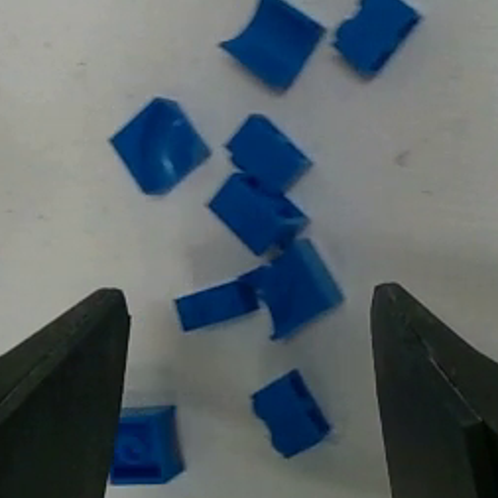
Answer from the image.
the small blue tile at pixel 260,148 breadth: 1 cm
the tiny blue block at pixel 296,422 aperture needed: 1 cm
